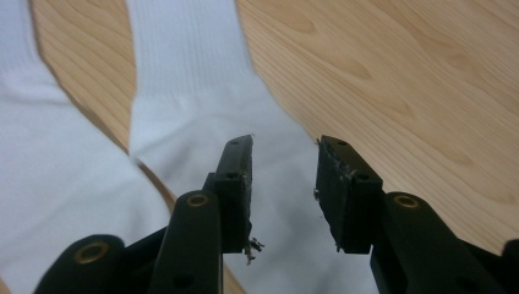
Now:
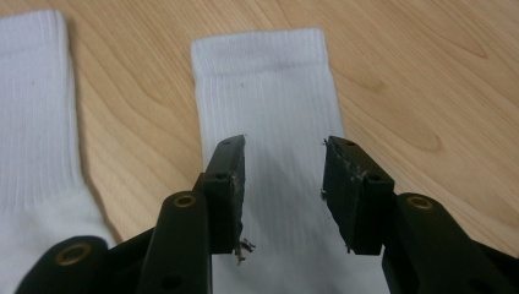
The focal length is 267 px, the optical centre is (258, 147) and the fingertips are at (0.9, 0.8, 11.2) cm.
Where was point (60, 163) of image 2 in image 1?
[20, 46]
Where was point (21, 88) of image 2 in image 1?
out of view
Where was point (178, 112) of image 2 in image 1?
[113, 11]
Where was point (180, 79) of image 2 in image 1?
out of view
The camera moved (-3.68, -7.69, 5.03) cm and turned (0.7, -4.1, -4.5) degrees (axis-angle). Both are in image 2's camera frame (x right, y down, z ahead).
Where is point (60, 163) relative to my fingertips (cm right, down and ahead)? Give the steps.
In image 1: (20, 46)
Lens distortion: small
Corrected for the turn = (20, 46) rotated by (-0.7, 4.1, 4.5) degrees = (61, 39)
Shift in y = 39 - 163 = -124 px
Pixels from centre = 39 - 147 = -108 px
Depth = (focal length * move down - pixels from centre * move ahead) / shift = (267 * (-7.69) - (-108) * 5.03) / (-124) = (-2053.23 - (-543.24)) / (-124) = -1509.99 / (-124) = 12.2 cm
Right of the camera ~ -9.2 cm
Down from the camera ~ 0.7 cm
From the fingertips = (right, down, depth) - fingertips = (-9.2, 0.7, 12.2) - (0.9, 0.8, 11.2) = (-10.1, -0.1, 1.0) cm
If I closed now, would that point be between the fingertips? no
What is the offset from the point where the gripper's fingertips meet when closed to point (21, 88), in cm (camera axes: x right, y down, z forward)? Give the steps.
In image 1: out of view, so can't triangulate
Depth ~ 12.9 cm
Right of the camera ~ -11.6 cm
Down from the camera ~ -2.9 cm
From the fingertips = (right, down, depth) - fingertips = (-11.6, -2.9, 12.9) - (0.9, 0.8, 11.2) = (-12.5, -3.7, 1.7) cm
If I closed now, would that point be between the fingertips? no
